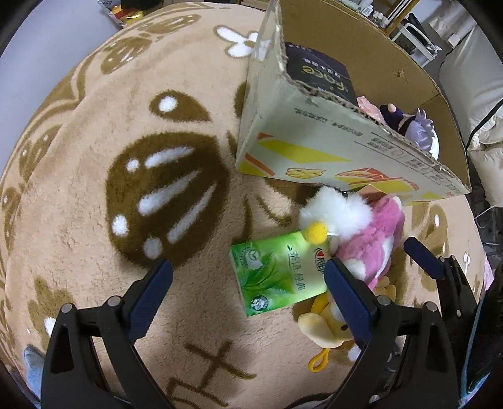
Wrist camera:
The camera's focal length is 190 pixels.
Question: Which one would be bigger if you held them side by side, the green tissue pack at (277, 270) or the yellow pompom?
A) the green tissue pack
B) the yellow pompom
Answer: A) the green tissue pack

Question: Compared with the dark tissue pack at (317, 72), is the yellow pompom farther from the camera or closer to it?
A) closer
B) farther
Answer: B) farther

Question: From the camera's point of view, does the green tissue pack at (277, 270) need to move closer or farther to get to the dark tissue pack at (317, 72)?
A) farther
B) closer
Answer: B) closer

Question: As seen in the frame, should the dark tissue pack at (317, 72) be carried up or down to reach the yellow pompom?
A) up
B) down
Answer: B) down

